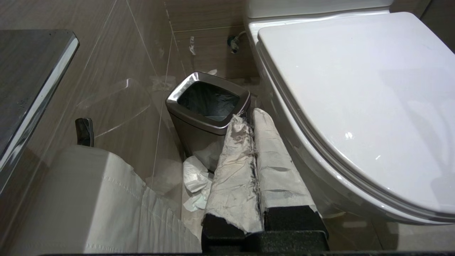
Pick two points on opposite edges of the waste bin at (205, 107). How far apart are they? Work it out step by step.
Physical span ≈ 27.7 cm
Endpoints: (183, 146), (222, 78)
Span in pixels = sqrt((222 - 183)^2 + (146 - 78)^2) = 78 px
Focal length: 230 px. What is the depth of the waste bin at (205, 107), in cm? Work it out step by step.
Depth = focal length * physical span / span in pixels = 230 * 27.7 / 78 = 81.7 cm
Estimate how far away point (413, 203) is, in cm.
34.8
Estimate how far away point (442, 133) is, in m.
0.39
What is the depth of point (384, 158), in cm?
38.2
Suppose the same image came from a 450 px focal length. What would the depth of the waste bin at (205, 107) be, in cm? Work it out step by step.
Depth = focal length * physical span / span in pixels = 450 * 27.7 / 78 = 159.8 cm
